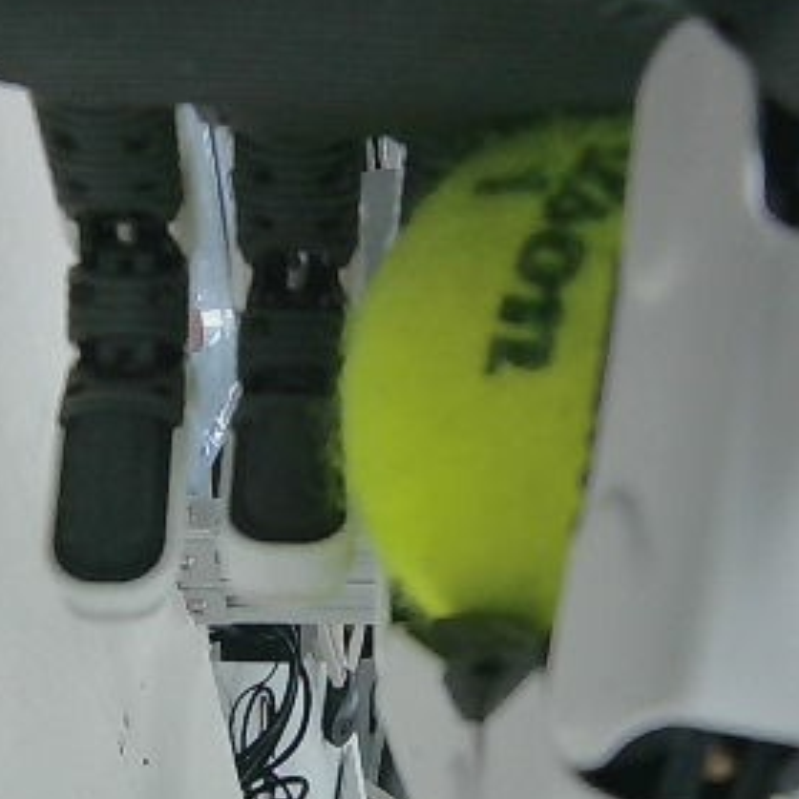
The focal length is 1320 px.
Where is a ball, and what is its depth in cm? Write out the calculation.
Position in the image: (488, 399)
Edge pixels: (443, 618), (502, 141)
Span in the image = √((502 − 443)² + (618 − 141)²) = 481 px
Actual span ≈ 4.1 cm
Depth = focal length × actual span ÷ span in the image = 1320 × 4.1 ÷ 481 = 11.3 cm
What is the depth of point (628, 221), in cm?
8.4
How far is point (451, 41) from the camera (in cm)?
9.9
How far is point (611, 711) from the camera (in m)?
0.08
